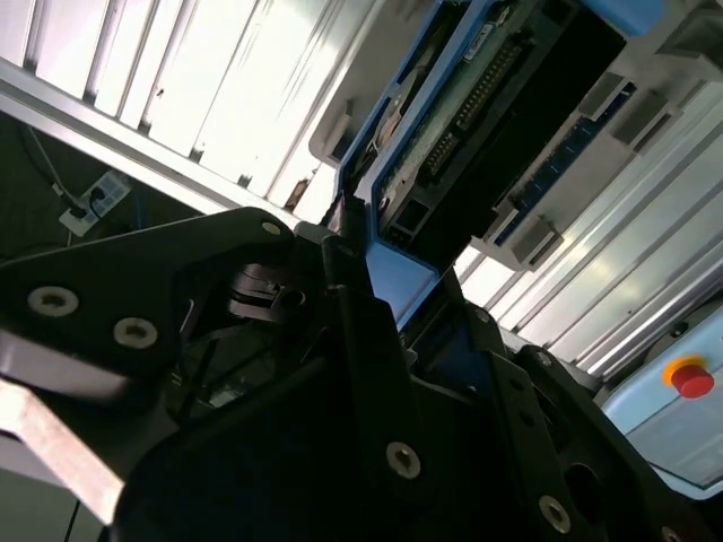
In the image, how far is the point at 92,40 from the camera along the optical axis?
295mm

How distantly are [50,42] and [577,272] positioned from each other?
17.24 inches

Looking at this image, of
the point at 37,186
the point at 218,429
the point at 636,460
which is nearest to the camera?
the point at 218,429

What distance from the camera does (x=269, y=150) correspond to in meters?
0.335

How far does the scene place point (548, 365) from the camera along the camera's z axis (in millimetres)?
121

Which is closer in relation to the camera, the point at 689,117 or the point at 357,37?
the point at 357,37

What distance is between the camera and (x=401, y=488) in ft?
0.202

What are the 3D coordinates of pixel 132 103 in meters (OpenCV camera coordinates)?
(-0.162, -0.117, 0.317)

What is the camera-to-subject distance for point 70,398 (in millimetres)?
65

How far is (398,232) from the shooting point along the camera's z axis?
0.433 feet

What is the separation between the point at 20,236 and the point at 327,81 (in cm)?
138.8

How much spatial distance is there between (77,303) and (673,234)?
433 millimetres

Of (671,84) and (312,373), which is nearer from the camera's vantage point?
(312,373)

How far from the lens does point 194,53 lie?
0.300 meters

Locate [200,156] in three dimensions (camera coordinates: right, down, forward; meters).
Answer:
(-0.121, -0.084, 0.339)

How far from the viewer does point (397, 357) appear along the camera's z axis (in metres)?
0.086

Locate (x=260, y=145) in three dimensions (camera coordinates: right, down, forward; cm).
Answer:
(-7.4, -9.1, 33.3)

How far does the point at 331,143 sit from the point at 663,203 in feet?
0.896

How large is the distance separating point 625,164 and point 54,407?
382 mm

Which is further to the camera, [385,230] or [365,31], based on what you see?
[365,31]

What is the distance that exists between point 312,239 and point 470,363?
0.053 meters

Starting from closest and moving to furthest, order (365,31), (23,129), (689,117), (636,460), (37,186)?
1. (636,460)
2. (365,31)
3. (689,117)
4. (23,129)
5. (37,186)

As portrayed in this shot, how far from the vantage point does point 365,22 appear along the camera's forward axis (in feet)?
0.950
